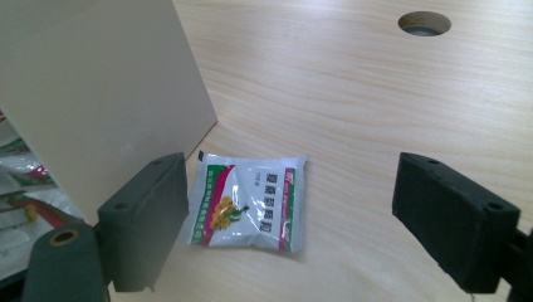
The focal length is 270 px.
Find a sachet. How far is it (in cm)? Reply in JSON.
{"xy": [249, 201], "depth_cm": 17.5}
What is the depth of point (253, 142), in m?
0.216
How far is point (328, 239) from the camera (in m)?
0.163
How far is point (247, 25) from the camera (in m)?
0.325
